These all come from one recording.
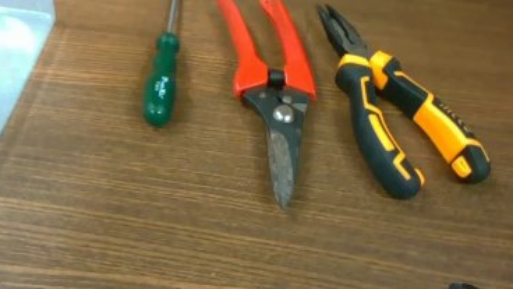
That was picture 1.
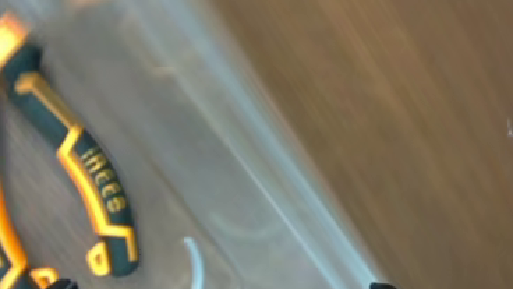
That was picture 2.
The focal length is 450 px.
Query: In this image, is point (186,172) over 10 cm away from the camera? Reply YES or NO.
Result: YES
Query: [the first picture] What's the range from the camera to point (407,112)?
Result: Measured from the camera, point (407,112) is 29.1 cm away.
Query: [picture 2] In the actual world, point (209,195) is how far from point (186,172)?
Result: Point (209,195) and point (186,172) are 1.5 cm apart.
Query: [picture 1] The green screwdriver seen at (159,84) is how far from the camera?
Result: The green screwdriver seen at (159,84) sits 25.9 cm from the camera.
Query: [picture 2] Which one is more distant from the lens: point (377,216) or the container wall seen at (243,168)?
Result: Checking point (377,216) against the container wall seen at (243,168), the farther from the camera turns out to be point (377,216).
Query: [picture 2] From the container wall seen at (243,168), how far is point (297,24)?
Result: The distance from the container wall seen at (243,168) to point (297,24) is 7.7 cm.
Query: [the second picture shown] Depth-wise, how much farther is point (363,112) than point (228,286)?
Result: Behind point (228,286), at a greater camera distance, sits point (363,112), by 3.5 cm.
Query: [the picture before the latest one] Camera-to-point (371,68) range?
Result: The range from the camera to point (371,68) is 29.0 cm.
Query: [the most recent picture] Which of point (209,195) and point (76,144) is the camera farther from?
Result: Given point (209,195) and point (76,144), the farther one from the lens is point (209,195).
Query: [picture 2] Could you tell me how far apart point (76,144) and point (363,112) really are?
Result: The segment joining point (76,144) and point (363,112) has a length of 14.8 cm.
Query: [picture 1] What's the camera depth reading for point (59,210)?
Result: The distance from the camera to point (59,210) is 22.0 cm.
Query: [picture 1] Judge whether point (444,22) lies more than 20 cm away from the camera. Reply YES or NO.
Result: YES
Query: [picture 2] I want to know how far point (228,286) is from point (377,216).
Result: The actual distance between point (228,286) and point (377,216) is close to 8.9 cm.
